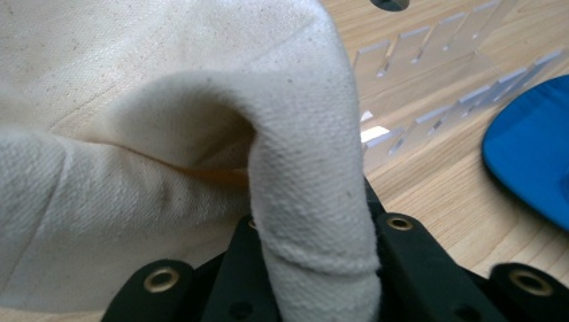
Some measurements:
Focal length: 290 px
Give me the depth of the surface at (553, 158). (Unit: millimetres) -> Roughly 247 mm
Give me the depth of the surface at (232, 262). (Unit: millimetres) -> Roughly 66 mm
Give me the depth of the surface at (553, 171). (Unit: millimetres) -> Roughly 243 mm
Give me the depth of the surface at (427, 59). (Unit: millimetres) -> Roughly 264 mm
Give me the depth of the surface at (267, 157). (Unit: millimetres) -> Roughly 57 mm
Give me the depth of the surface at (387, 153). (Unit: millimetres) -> Roughly 212 mm
